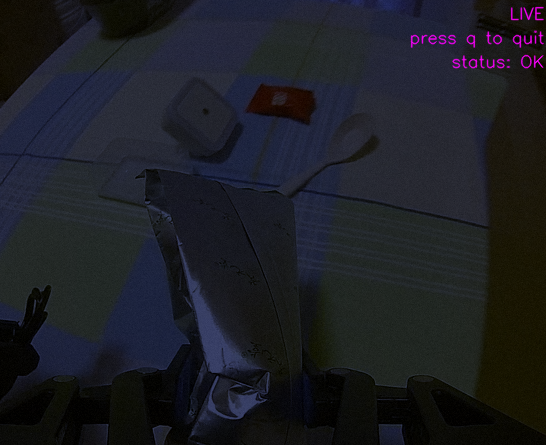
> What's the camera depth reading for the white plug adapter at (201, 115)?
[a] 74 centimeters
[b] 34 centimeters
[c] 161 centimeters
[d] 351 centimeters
b
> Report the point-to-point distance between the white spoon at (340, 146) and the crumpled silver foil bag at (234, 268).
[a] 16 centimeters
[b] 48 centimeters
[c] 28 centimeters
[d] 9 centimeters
c
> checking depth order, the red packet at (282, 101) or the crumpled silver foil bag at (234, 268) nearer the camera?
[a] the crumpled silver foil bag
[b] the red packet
a
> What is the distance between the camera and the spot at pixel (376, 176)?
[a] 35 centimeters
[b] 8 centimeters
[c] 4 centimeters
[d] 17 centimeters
a
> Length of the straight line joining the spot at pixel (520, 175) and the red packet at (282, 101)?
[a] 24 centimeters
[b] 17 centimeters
a
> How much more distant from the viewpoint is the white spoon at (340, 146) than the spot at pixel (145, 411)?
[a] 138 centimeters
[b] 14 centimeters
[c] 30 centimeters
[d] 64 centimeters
c
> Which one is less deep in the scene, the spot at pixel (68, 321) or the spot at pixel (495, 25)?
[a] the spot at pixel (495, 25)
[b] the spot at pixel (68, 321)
b
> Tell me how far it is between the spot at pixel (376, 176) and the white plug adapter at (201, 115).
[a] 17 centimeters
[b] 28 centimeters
a
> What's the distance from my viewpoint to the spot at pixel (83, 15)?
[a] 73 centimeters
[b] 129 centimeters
b
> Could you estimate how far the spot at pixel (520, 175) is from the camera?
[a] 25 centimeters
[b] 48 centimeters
a
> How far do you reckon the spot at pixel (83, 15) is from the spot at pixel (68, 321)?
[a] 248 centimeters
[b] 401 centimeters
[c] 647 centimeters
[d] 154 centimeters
d
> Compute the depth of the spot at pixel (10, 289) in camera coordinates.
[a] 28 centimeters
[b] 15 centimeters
a
